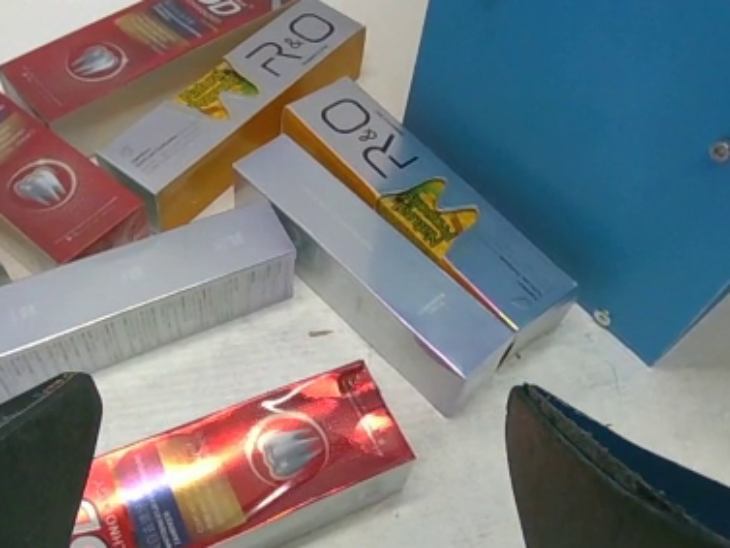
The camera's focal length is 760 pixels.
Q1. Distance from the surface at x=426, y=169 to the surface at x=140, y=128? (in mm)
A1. I get 159mm.

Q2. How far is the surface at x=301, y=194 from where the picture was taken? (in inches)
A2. 16in, roughly.

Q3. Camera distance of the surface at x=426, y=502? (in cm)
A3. 35cm from the camera.

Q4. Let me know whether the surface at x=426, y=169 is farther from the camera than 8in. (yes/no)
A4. yes

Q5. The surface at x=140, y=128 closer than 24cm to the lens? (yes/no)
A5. no

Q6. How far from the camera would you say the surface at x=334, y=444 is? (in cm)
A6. Approximately 32cm.

